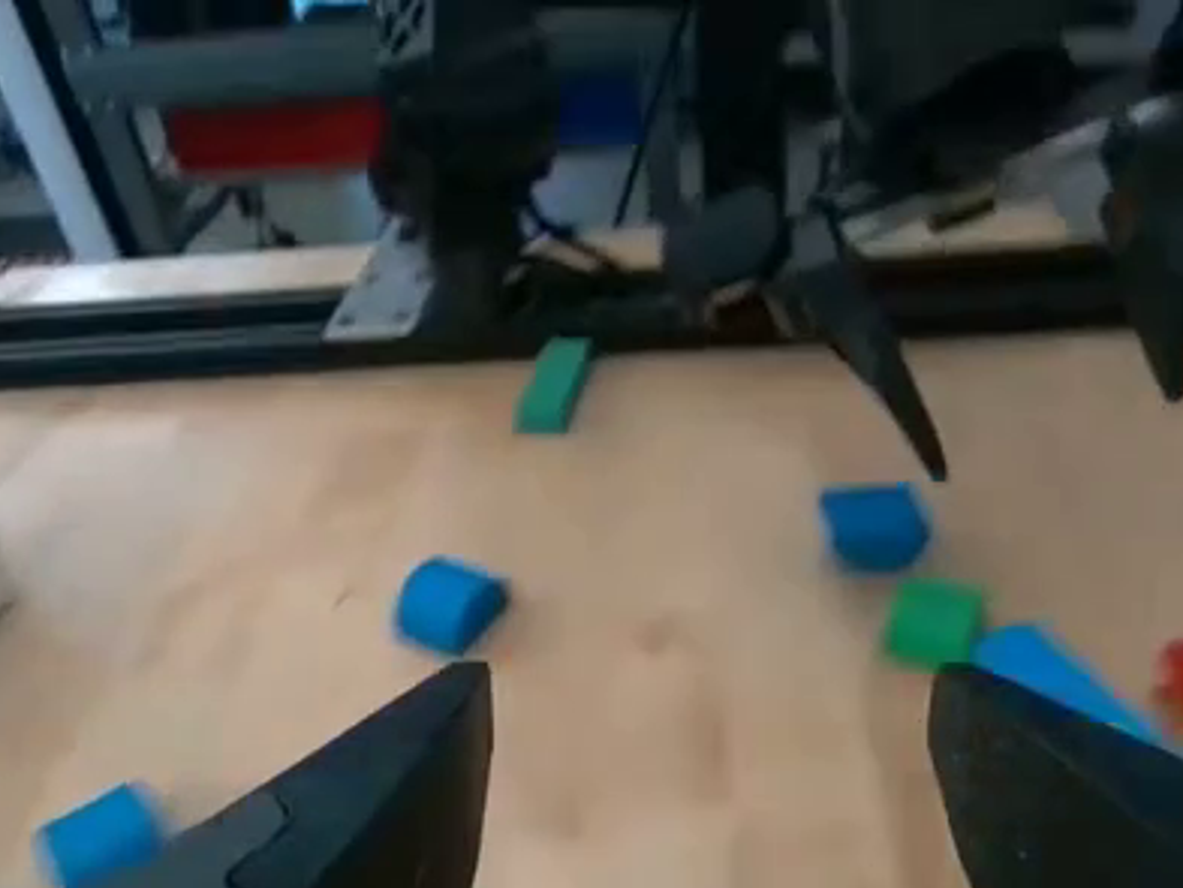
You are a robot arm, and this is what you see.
Does the blue block at (450,603) surpass 50 mm in width? (yes/no) Answer: No
What's the length of the vector from the blue block at (450,603) to the green block at (931,633) in millimetres? Answer: 172
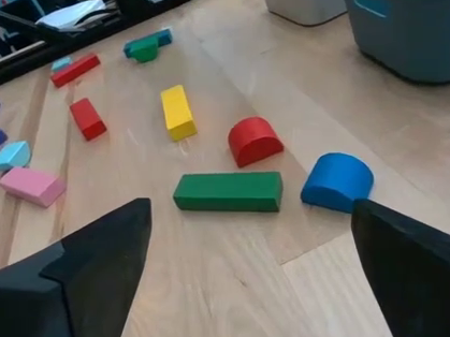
Does the blue half-round block at (339,181) surpass 20 mm in width? (yes/no) Answer: Yes
What's the length of the vector from the green bar at (208,191) to the blue half-round block at (339,181) in millimetres? Answer: 86
